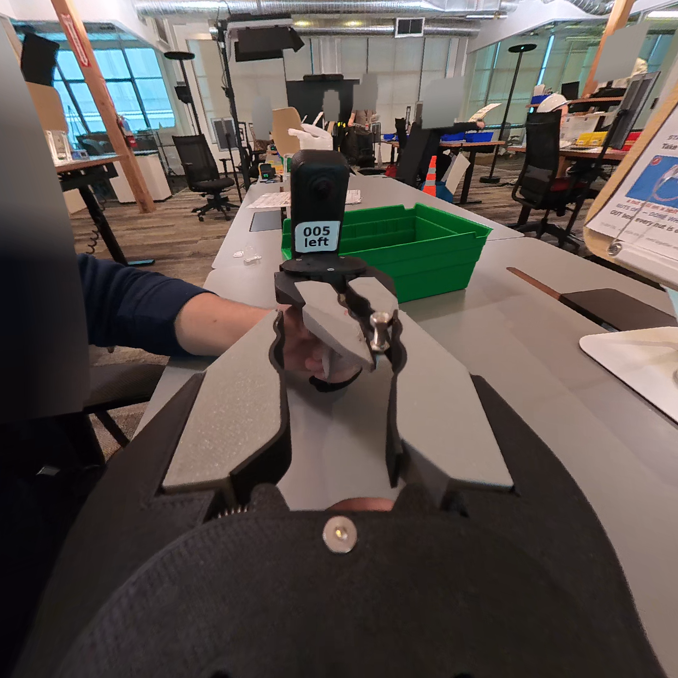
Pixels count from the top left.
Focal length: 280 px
(1) Is the point at column 449, row 186 or the point at column 40, row 595 the nearer one?
Solution: The point at column 40, row 595
(2) The point at column 499, row 434 vs the point at column 75, row 120, which is nearer the lens?
Solution: The point at column 499, row 434
(3) the point at column 602, row 420 or the point at column 234, row 245 nearer to camera
Solution: The point at column 602, row 420
(4) How far from the point at column 449, row 186 is the point at column 602, row 420?
Solution: Approximately 4371 mm
